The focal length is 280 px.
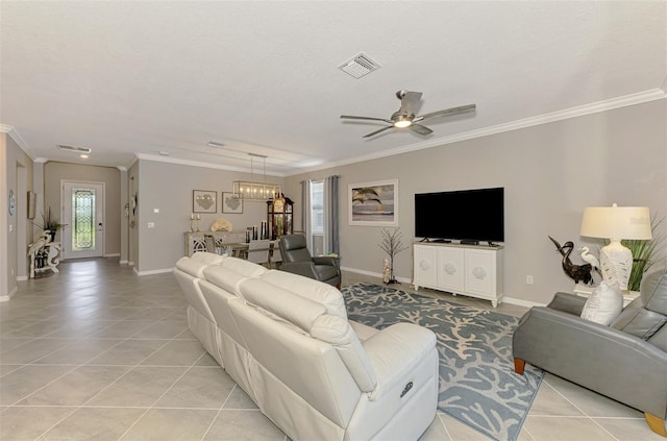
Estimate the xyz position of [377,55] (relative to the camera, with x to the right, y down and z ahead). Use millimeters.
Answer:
(371, -1379, 2363)

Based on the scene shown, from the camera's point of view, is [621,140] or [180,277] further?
[621,140]

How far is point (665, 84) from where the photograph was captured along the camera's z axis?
290cm

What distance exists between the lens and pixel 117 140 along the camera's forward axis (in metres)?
5.02

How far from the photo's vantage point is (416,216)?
205 inches

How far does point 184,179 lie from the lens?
6785 mm

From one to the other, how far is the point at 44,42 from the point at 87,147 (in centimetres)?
436

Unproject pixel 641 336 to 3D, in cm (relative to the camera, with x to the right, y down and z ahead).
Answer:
(195, 73, 179)

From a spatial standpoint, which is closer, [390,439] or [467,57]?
[390,439]

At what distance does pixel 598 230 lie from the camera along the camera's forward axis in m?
2.83

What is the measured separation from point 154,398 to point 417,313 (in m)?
2.96

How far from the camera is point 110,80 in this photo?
2785mm

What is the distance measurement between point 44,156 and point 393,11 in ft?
27.7

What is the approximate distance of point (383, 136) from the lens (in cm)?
471

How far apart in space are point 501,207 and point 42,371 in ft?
17.8

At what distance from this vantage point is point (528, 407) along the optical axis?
195cm

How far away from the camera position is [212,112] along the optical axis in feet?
12.0

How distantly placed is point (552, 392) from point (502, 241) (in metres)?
2.42

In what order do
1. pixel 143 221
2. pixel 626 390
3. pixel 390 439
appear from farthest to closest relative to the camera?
pixel 143 221, pixel 626 390, pixel 390 439

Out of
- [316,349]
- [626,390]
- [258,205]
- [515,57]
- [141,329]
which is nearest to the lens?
[316,349]

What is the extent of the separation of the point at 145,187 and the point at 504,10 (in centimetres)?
687

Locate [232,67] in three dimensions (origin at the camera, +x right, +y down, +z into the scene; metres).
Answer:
(-0.91, -1.38, 2.55)
